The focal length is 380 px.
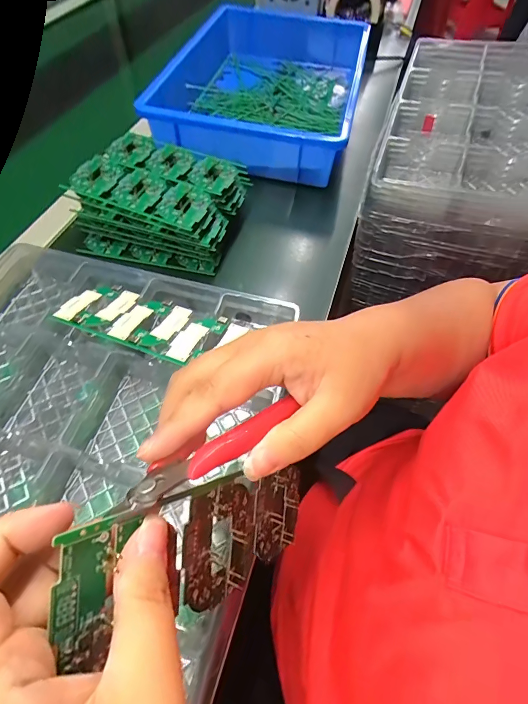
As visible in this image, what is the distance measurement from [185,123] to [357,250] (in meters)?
0.283

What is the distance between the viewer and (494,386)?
0.792ft

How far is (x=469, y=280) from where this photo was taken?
1.127ft

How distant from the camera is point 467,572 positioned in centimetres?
18.5

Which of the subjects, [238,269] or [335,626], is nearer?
[335,626]

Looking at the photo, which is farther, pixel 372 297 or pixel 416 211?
pixel 372 297

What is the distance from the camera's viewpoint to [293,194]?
0.562 meters

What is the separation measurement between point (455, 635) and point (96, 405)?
295 millimetres

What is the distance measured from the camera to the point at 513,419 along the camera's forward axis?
213 millimetres

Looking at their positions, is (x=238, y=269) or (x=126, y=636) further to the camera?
(x=238, y=269)

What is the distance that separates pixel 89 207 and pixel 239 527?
1.289 ft

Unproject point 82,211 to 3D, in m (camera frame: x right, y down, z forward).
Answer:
(-0.209, -0.162, 0.437)

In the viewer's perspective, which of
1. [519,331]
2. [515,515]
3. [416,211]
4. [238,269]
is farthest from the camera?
[238,269]

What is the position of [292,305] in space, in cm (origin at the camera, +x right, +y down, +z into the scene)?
(2.6, -4.4, 35.8)

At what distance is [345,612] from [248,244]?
56.0cm

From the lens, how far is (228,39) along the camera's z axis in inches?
29.53

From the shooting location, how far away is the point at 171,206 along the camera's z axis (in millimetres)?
410

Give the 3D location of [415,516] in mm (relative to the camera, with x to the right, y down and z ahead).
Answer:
(87, 94, 220)

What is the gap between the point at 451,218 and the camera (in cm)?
41.6

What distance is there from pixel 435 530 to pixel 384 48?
1.153m

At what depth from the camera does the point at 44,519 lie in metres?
0.128

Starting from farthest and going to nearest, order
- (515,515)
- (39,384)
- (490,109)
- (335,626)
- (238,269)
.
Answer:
1. (238,269)
2. (490,109)
3. (39,384)
4. (335,626)
5. (515,515)

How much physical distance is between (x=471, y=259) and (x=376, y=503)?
33.1 cm
